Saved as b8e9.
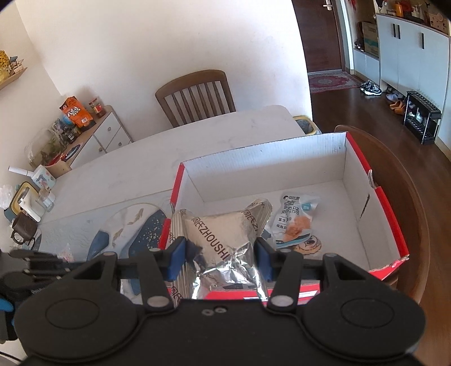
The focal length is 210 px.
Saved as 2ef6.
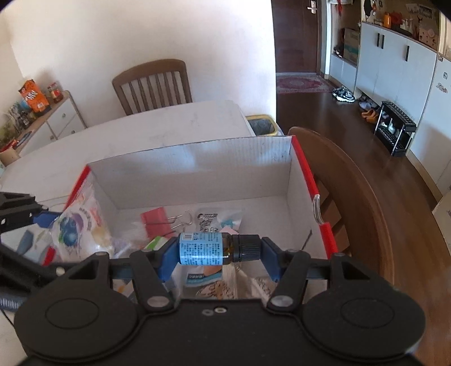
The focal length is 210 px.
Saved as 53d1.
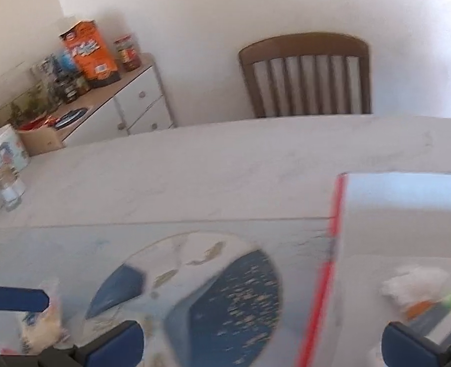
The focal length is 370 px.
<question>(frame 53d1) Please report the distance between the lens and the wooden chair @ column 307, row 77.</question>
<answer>125.0 centimetres</answer>
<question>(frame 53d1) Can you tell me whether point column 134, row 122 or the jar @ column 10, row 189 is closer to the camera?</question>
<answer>the jar @ column 10, row 189</answer>
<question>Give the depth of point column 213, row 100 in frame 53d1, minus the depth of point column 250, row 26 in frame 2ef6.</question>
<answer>61.1 centimetres</answer>
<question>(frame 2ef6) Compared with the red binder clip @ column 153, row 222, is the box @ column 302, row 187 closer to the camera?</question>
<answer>yes</answer>
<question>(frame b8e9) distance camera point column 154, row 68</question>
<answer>105.9 centimetres</answer>
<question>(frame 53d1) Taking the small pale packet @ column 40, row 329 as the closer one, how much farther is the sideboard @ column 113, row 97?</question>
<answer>80.9 centimetres</answer>
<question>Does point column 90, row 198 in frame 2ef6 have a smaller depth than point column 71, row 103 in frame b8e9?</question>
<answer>yes</answer>
